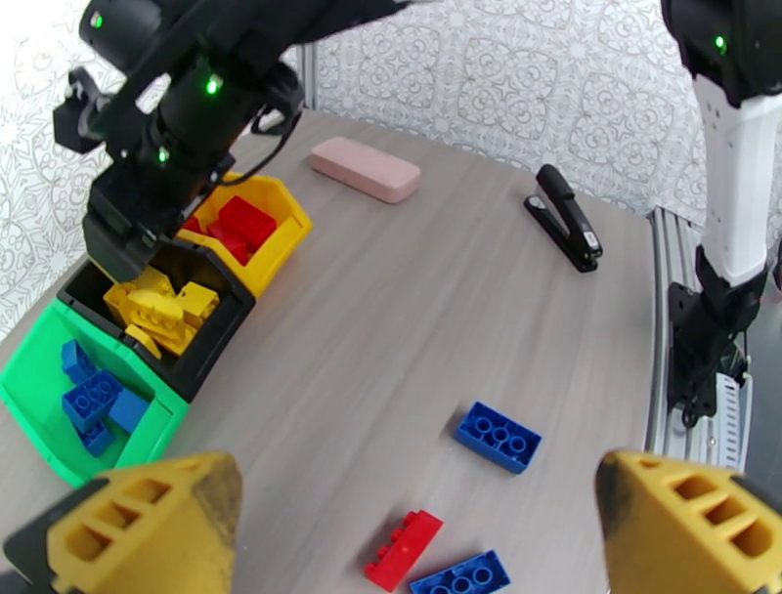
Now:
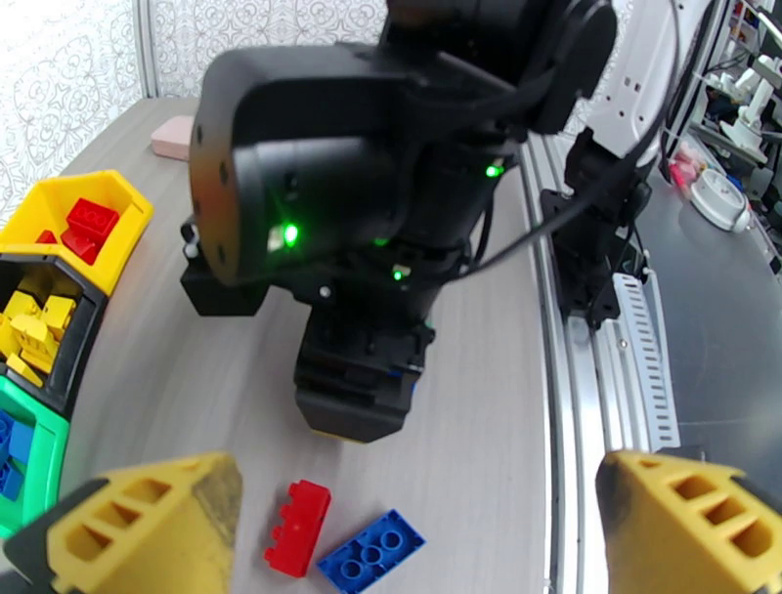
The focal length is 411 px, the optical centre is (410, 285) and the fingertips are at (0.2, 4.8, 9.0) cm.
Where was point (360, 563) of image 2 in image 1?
[448, 590]
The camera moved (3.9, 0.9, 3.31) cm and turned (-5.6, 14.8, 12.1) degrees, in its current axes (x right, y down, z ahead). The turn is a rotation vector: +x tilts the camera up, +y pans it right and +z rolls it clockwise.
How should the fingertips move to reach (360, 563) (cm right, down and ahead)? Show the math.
Same point in image 1: (448, 590)
Lens distortion: too large to triangulate
Depth by eye ≈ 20.4 cm
Right of the camera ≈ -3.1 cm
Down from the camera ≈ 17.1 cm
Offset = (right, down, depth) − fingertips = (-3.1, 17.1, 20.4) − (0.2, 4.8, 9.0) = (-3.3, 12.3, 11.4) cm
Is that point where the fingertips would close? no
